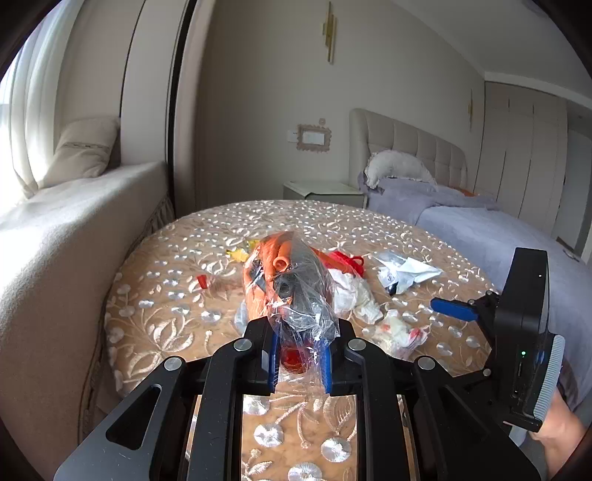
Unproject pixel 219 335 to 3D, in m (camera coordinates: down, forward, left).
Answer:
(0.099, 0.234, 0.088)

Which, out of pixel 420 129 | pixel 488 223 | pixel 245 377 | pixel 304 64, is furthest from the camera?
pixel 420 129

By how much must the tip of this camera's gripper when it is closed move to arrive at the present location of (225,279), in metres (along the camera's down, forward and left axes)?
(0.012, 0.201, 0.109)

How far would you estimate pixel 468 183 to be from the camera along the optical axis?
8.407ft

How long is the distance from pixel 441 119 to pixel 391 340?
2.73 metres

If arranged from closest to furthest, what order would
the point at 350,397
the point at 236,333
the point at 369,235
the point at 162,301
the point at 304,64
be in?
1. the point at 350,397
2. the point at 236,333
3. the point at 162,301
4. the point at 369,235
5. the point at 304,64

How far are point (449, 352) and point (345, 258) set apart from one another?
200 mm

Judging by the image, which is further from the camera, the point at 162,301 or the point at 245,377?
the point at 162,301

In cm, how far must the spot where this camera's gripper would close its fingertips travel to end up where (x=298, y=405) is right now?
11.3

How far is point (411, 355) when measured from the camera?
0.734 feet

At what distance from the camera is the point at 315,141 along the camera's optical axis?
155.1 cm

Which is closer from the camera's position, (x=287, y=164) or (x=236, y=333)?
(x=236, y=333)

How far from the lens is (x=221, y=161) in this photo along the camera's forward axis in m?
1.37

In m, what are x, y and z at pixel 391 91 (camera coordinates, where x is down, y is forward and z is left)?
(-1.385, 1.542, -0.828)

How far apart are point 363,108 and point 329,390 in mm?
1963

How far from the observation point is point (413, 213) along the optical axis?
3.825 ft

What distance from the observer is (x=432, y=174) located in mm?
1977

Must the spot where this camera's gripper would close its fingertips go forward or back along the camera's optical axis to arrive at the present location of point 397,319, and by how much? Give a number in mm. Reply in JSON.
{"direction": "forward", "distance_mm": 94}

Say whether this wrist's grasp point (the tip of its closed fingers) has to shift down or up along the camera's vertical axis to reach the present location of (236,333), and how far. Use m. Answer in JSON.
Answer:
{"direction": "down", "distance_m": 0.062}

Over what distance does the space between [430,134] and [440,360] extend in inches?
94.48

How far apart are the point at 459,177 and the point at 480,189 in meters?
0.92

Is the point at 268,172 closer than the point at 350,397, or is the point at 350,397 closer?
the point at 350,397

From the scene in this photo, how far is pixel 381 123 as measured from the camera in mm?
1571

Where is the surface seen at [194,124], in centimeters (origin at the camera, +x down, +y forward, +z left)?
(-53.2, 80.2, 44.2)

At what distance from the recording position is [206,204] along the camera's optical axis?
1.18m

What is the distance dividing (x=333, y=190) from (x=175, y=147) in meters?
1.00

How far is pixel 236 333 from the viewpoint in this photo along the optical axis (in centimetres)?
24.1
